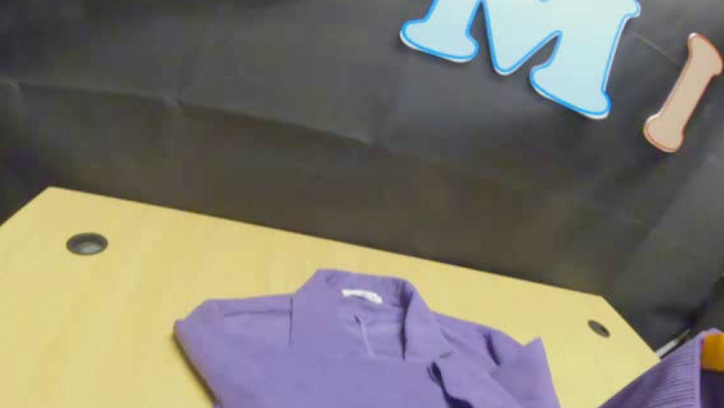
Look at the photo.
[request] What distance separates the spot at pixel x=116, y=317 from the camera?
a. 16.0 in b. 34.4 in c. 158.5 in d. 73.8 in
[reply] a.
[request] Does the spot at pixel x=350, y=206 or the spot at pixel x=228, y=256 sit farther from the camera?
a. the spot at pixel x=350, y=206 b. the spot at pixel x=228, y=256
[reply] a.
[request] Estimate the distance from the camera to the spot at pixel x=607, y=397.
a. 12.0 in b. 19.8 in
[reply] b.
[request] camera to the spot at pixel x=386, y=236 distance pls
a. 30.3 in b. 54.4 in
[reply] a.
